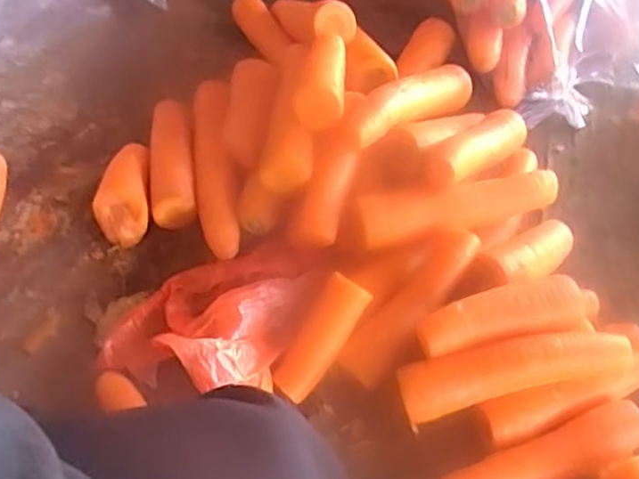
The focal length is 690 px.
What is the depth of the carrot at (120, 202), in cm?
62.7
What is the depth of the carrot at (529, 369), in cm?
51.3
